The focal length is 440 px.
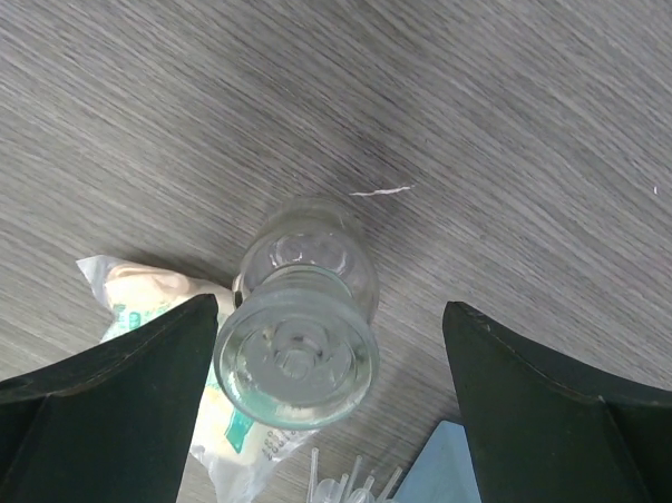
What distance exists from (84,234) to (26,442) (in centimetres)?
13.9

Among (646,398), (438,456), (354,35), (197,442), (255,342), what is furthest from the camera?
(438,456)

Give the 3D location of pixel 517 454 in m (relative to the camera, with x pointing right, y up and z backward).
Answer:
(0.038, -0.042, -0.089)

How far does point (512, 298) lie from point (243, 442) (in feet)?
0.430

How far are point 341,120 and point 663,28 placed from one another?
0.121 meters

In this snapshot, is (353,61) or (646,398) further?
(353,61)

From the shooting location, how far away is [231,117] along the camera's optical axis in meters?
0.165

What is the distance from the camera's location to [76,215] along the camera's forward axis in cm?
17.6

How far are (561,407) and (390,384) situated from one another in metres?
0.140

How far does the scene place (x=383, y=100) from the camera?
16.4 cm

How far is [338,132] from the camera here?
0.168m

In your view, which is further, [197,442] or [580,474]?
[197,442]

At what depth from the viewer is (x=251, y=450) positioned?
0.587 ft

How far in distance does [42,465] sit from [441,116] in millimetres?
157

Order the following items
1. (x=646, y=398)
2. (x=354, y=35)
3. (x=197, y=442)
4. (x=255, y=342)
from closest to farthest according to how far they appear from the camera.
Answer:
(x=646, y=398)
(x=255, y=342)
(x=354, y=35)
(x=197, y=442)

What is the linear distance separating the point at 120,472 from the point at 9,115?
14.8cm

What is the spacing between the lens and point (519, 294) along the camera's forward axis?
7.56 inches

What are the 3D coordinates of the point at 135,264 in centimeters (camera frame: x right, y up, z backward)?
(-8.1, -0.5, -17.5)

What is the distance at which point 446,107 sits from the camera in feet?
0.543

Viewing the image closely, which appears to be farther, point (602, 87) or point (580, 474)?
point (602, 87)

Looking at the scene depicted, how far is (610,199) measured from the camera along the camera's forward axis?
0.585 feet

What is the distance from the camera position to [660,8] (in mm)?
156

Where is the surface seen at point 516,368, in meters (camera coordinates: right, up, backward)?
(0.037, -0.024, -0.089)
